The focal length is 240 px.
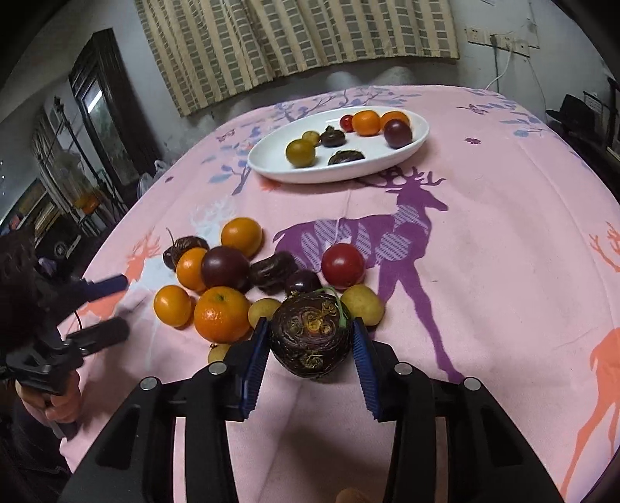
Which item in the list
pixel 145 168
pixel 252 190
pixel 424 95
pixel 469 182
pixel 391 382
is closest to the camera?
pixel 391 382

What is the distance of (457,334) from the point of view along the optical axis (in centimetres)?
11.8

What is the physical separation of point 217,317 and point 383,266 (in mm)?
119

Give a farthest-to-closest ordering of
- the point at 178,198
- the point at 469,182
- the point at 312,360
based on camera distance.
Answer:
the point at 178,198
the point at 469,182
the point at 312,360

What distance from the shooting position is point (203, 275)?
6.93 inches

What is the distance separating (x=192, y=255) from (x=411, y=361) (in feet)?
0.618

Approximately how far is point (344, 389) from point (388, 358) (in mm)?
50

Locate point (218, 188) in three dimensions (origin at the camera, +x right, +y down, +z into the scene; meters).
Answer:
(-0.145, -0.117, 0.340)

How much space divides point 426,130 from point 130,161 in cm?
176.1

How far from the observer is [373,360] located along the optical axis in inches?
3.33

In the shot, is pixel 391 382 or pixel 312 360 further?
pixel 312 360

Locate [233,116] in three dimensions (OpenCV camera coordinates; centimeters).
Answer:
(-42.8, -80.5, 107.2)

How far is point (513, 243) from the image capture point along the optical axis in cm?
14.0

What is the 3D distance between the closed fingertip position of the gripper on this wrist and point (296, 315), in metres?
0.023

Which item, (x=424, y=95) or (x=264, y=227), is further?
(x=424, y=95)

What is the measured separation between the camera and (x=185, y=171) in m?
0.454

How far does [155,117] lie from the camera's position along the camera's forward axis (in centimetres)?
111.5

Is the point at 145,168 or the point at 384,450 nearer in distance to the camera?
the point at 384,450

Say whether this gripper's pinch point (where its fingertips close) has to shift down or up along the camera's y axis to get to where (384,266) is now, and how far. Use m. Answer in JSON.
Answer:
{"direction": "up", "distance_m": 0.035}

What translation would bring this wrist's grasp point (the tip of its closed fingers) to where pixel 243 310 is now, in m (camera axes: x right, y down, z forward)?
(-0.046, -0.005, 0.023)

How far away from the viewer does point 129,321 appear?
206mm

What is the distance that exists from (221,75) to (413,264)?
1301mm

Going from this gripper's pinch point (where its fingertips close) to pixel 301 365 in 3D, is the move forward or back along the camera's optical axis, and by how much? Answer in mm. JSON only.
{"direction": "back", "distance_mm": 25}

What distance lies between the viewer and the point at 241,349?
0.091m

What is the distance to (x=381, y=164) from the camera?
21.4 cm

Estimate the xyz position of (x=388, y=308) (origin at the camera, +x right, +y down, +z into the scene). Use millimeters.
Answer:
(49, 29, 145)

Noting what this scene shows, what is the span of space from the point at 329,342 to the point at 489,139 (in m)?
0.364
